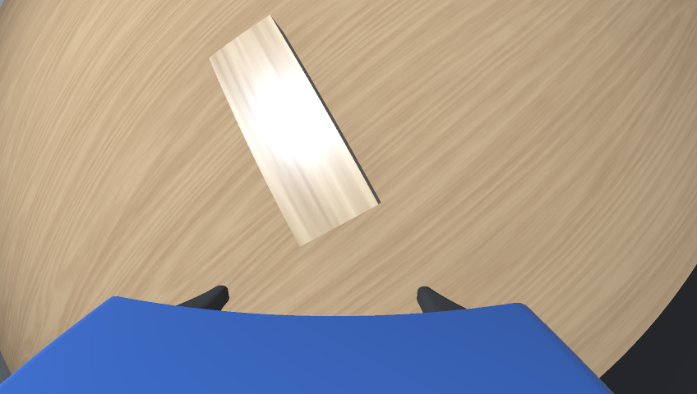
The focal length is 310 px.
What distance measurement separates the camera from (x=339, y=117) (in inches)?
5.71

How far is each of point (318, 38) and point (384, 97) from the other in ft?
0.158

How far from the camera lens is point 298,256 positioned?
5.89 inches

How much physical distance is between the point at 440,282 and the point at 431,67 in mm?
104

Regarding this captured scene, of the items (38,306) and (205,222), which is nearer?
(205,222)

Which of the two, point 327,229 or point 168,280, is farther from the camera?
point 168,280

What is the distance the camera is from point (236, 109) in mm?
133

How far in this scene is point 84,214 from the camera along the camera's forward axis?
178mm

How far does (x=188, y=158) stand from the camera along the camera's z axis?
0.159 meters

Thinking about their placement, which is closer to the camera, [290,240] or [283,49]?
[283,49]

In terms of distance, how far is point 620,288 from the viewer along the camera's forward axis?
122 millimetres

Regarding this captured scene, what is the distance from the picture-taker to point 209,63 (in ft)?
0.513

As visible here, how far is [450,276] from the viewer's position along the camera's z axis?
0.138 m

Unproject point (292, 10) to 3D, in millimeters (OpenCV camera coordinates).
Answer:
(-31, -103, 148)

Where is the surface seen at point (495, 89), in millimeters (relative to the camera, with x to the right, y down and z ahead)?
(71, -53, 133)

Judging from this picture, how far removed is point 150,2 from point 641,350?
1.629 m

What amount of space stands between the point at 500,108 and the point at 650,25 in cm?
14.7

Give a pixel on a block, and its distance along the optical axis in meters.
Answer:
(292, 133), 0.129 meters
